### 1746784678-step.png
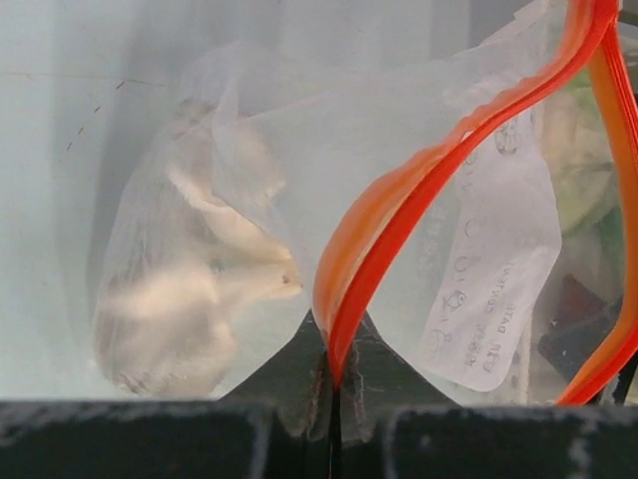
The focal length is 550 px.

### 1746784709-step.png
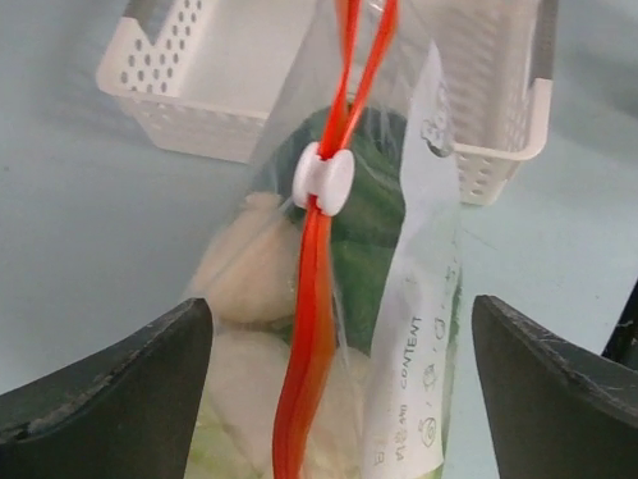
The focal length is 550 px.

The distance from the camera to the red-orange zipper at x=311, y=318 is 135 millimetres.
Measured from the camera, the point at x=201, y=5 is 477 millimetres away.
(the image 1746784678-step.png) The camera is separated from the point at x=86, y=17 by 324 millimetres.
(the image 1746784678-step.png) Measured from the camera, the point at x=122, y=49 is 330 millimetres away.
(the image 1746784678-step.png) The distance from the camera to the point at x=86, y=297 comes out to 326 millimetres.
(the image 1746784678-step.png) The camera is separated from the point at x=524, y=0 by 421 millimetres.
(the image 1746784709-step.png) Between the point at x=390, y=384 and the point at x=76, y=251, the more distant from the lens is the point at x=76, y=251.
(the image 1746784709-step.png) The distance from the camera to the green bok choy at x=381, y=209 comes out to 153 millimetres.
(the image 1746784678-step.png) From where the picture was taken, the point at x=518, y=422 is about 33 millimetres away.
